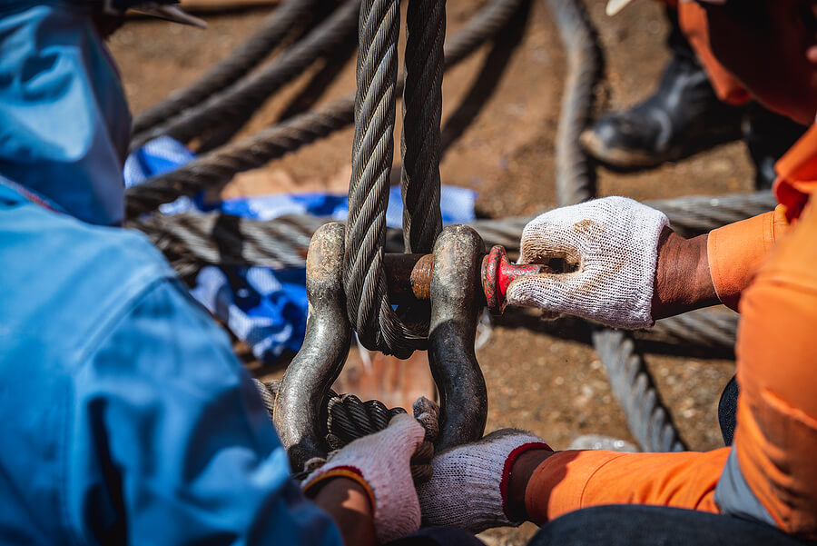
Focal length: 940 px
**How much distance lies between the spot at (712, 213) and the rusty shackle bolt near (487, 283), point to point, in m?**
0.438 m

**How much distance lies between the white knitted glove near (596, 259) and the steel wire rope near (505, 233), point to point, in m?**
0.335 m

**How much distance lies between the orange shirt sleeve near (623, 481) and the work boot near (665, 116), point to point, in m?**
0.728 m

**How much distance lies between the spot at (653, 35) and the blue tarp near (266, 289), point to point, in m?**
0.749 m

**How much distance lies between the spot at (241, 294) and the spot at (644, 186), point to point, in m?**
0.573 m

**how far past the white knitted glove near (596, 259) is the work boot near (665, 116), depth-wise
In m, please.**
0.526 m

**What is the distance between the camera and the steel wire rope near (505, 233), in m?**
1.122 m

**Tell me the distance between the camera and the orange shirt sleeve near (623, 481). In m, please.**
0.727 m

